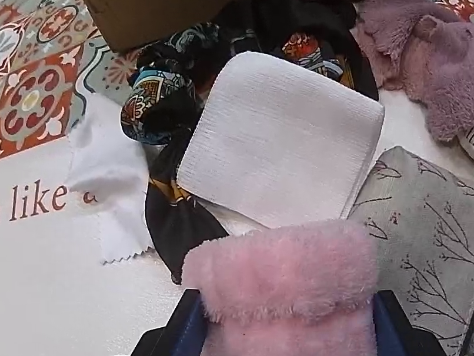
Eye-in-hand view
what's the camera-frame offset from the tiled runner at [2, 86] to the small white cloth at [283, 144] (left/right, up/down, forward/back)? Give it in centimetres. 26.3 to the right / 8.3 down / 8.1 back
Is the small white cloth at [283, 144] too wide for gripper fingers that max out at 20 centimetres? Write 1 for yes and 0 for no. 0
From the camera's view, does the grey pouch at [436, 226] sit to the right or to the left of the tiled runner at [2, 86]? right
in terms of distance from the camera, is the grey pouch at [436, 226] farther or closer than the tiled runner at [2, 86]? closer
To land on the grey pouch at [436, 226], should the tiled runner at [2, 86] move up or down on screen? down
